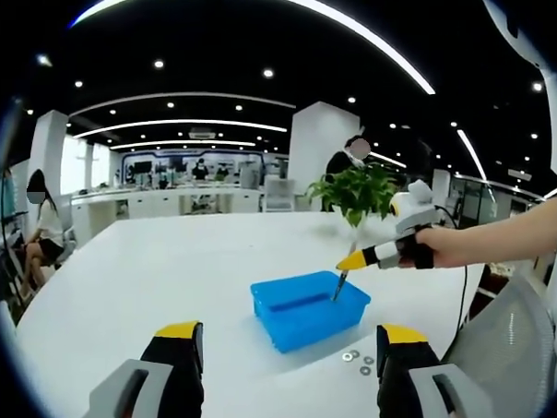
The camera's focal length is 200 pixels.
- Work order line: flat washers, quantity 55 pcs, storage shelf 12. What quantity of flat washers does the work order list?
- 55 pcs
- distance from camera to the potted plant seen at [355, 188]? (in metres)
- 0.71m
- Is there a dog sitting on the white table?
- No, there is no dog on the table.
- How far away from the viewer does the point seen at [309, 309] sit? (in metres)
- 0.31m
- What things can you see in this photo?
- A blue bin, metal rings, a green plant, a white table, gripper fingers, a handheld device, people and ceiling lights.
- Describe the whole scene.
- A wide view of a modern office with a black ceiling and curved strip lights shows a large white table with a blue bin, a few metal rings and a leafy green plant. An arm reaches in from the right holding a black and white device with a yellow tip over the bin. Several people and workstations are visible in the background.
